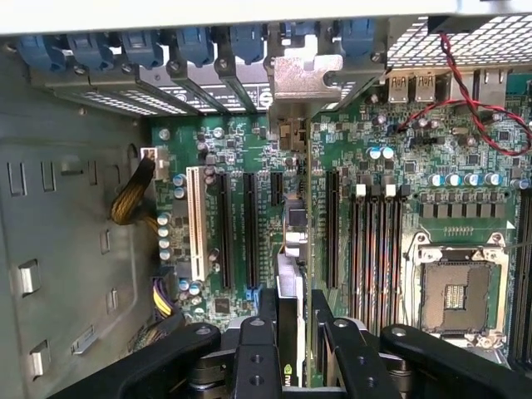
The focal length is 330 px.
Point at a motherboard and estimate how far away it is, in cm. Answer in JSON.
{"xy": [396, 220], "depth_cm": 24.1}
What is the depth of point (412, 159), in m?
0.239
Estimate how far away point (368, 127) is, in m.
0.238
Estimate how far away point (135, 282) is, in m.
0.236
